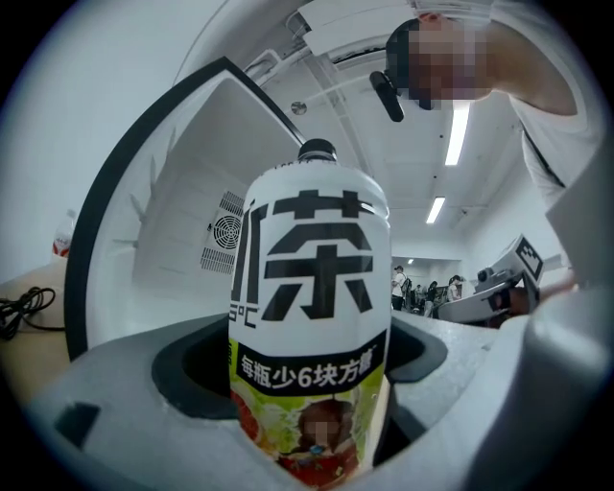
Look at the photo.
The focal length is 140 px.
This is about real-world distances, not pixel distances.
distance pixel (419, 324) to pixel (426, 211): 5.16 m
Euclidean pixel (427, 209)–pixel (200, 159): 5.16 m
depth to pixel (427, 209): 3.55 m
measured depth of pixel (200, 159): 0.26 m
